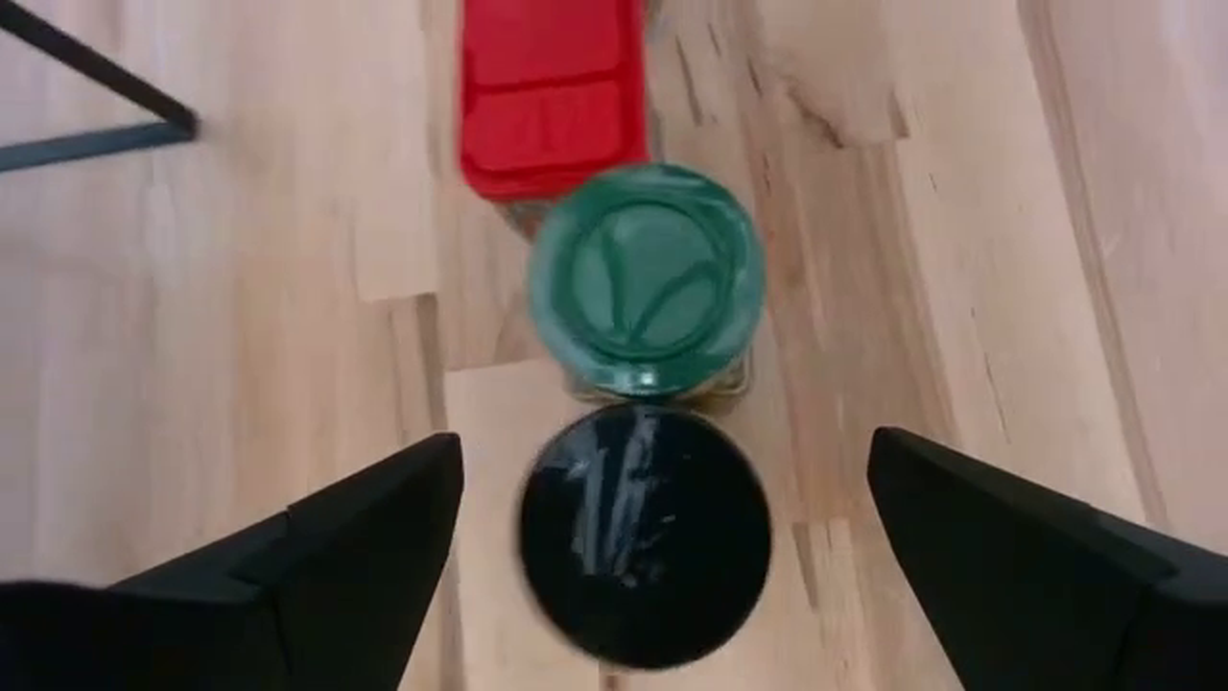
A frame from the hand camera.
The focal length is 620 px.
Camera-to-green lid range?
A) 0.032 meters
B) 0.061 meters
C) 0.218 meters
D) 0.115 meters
D)
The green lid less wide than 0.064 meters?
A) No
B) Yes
B)
